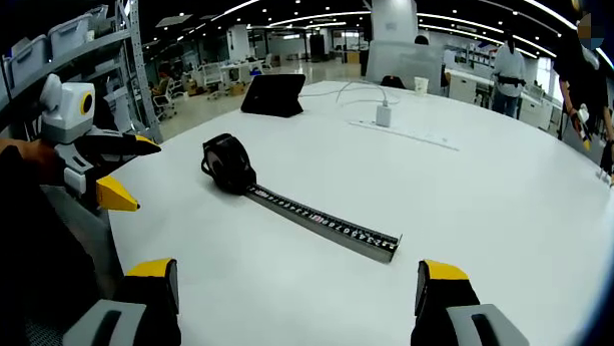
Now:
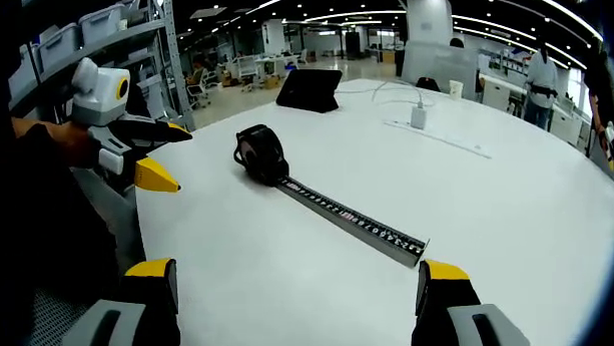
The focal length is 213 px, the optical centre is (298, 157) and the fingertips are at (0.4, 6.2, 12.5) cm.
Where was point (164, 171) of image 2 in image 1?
[124, 190]
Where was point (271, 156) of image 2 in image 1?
[238, 165]
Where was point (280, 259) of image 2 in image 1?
[256, 266]
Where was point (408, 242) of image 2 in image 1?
[380, 239]
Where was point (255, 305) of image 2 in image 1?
[237, 313]
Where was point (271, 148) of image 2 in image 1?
[238, 157]
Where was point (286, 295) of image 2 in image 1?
[266, 301]
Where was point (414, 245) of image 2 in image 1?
[387, 241]
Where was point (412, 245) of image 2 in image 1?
[384, 241]
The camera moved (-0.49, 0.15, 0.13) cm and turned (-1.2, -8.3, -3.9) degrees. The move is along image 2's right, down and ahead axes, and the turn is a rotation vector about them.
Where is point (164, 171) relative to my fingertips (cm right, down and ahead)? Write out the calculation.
Same point in image 1: (124, 190)
Lens distortion: too large to triangulate
Depth by eye ≈ 17.1 cm
Right of the camera ≈ -12.5 cm
Down from the camera ≈ 1.4 cm
From the fingertips = (right, down, depth) - fingertips = (-12.5, 1.4, 17.1) - (0.4, 6.2, 12.5) = (-12.9, -4.8, 4.6) cm
Is that point where the fingertips would close? no
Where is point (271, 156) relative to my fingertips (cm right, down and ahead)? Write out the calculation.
Same point in image 1: (238, 165)
Lens distortion: small
With the camera's turn undone = (238, 165) rotated by (1.2, 8.3, 3.9) degrees = (270, 157)
Disparity in x = 270 - 271 = -1 px, too small to triangulate
Depth by eye ≈ 32.0 cm
Right of the camera ≈ -4.0 cm
Down from the camera ≈ 0.0 cm
From the fingertips = (right, down, depth) - fingertips = (-4.0, 0.0, 32.0) - (0.4, 6.2, 12.5) = (-4.4, -6.2, 19.5) cm
Is that point where the fingertips would close? no
